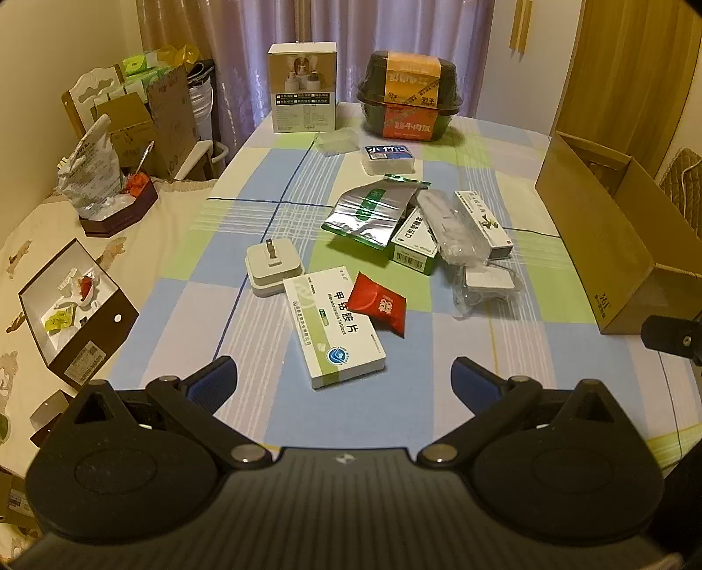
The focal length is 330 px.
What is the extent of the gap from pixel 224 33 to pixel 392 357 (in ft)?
5.627

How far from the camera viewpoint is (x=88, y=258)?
0.637 metres

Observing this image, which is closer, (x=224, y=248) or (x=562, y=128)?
(x=224, y=248)

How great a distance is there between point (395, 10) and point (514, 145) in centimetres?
105.6

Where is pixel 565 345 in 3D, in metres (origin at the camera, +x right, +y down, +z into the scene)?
(0.262, 0.078, 0.320)

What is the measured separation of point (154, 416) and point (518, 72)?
1319 mm

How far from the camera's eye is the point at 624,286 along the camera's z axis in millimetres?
286

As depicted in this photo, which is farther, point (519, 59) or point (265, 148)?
point (519, 59)

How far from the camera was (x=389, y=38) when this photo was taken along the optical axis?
125.1 centimetres

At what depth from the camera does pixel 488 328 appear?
33.9 cm

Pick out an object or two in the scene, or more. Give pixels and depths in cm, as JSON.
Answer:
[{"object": "white-green tablet box", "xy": [336, 327], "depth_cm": 30.8}, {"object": "white plug adapter", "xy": [274, 268], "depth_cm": 35.5}, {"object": "silver foil pouch", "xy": [373, 211], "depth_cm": 40.0}, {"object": "long white box", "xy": [483, 224], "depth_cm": 41.9}, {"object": "white product box", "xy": [303, 88], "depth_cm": 56.0}, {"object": "brown cardboard box", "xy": [592, 228], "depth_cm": 35.4}]

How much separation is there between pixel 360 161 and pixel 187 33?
5.062 feet

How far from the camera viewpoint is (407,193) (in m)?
0.417

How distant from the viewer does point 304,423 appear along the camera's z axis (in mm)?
270

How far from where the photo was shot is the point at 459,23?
110.4 cm

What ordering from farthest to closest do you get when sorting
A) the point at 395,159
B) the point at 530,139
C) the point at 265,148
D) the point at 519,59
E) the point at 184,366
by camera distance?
1. the point at 519,59
2. the point at 530,139
3. the point at 265,148
4. the point at 395,159
5. the point at 184,366

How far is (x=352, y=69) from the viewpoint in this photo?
4.524 ft

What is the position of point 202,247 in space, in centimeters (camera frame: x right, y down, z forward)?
(-19.4, -4.3, 41.3)
